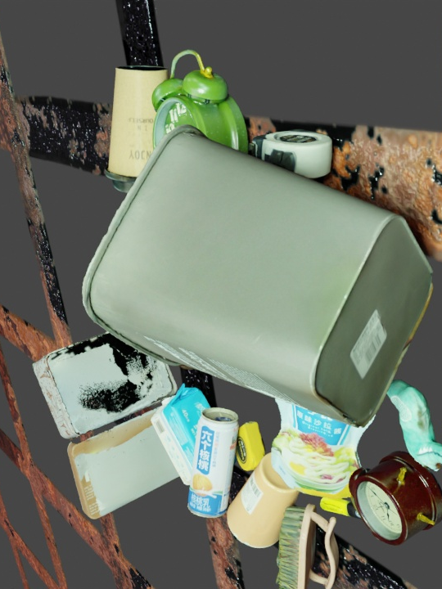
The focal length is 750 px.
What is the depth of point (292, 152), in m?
0.673
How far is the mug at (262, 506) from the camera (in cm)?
95.0
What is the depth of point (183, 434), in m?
1.041
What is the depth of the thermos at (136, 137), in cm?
88.5
